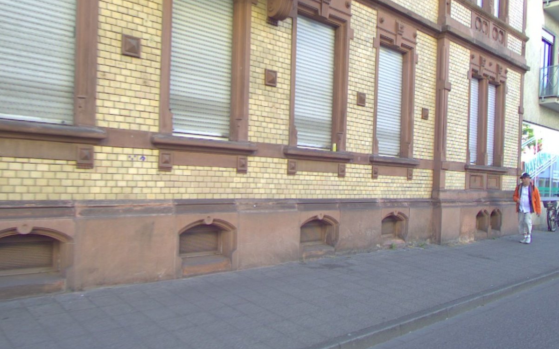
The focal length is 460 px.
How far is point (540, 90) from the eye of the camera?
47.9ft

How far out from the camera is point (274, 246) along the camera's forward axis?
6918mm

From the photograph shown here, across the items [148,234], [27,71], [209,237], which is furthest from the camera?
[209,237]

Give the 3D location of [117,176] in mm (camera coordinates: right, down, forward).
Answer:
(-1898, 28, 5402)

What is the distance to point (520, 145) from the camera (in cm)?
1321

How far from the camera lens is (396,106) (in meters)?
9.67

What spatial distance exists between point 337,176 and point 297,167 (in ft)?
3.22

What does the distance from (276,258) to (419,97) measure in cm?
504

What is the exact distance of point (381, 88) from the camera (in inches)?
365

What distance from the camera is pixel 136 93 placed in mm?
5526

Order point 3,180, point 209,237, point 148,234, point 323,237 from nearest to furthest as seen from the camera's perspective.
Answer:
1. point 3,180
2. point 148,234
3. point 209,237
4. point 323,237

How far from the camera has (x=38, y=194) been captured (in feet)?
15.8

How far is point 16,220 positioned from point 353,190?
5550 mm

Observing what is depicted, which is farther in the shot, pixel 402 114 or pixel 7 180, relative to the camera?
pixel 402 114

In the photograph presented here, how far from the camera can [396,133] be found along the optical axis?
9.63 m

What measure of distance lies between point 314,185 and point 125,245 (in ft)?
11.3

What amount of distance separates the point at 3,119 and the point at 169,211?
2.07 m

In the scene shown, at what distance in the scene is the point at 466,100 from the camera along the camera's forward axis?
11.0 metres

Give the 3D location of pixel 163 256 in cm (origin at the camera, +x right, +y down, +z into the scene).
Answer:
(-143, 98, 567)

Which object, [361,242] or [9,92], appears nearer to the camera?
[9,92]

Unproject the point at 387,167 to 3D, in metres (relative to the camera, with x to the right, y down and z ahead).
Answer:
(2.09, -0.12, 9.08)

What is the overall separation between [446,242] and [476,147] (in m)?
2.95

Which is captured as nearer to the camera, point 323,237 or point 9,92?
point 9,92
